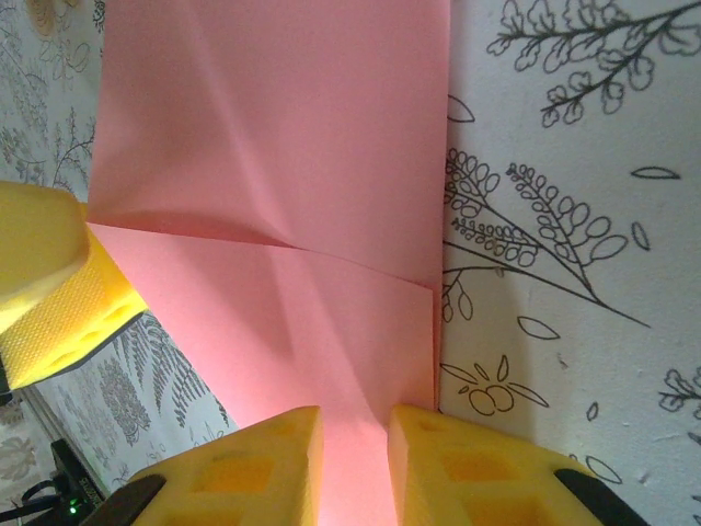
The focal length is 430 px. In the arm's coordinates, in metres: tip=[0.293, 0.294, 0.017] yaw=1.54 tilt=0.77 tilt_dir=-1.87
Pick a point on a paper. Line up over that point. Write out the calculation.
Paper: pixel (268, 125)
Where the gripper would land: (364, 422)
Error right in the image: about -0.022 m
Error up in the image: about 0.064 m
Image right, in the arm's axes = (cos(yaw), sin(yaw)) = (cos(1.54), sin(1.54)) = (0.031, 1.000)
Image up, in the arm's axes = (-sin(yaw), cos(yaw)) = (-1.000, 0.031)
Move = error right * image right + error up * image up = -0.022 * (0.031, 1.000) + 0.064 * (-1.000, 0.031) = (-0.065, -0.020) m
Goal = tip + move = (0.293, 0.294) + (-0.065, -0.020) = (0.228, 0.274) m
Length of the move = sqrt((-0.065)^2 + (-0.020)^2) = 0.068 m
Lined up to begin with (within 0.02 m)? 0.068 >= 0.02, so no
